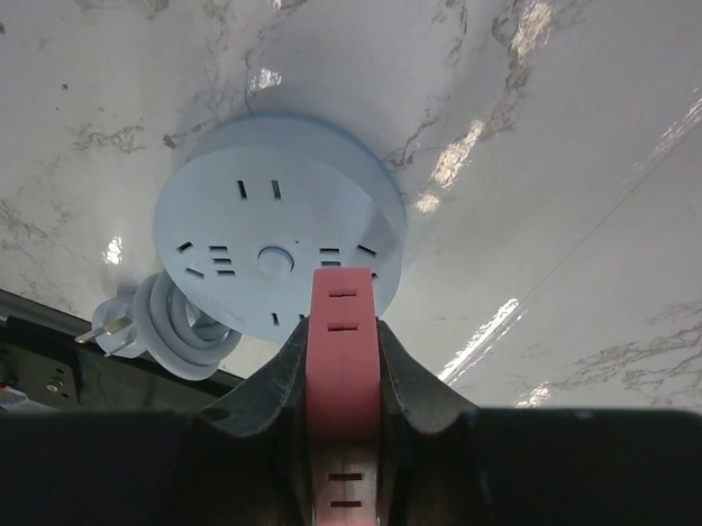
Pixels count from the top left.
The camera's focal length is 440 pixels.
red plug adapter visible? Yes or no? Yes
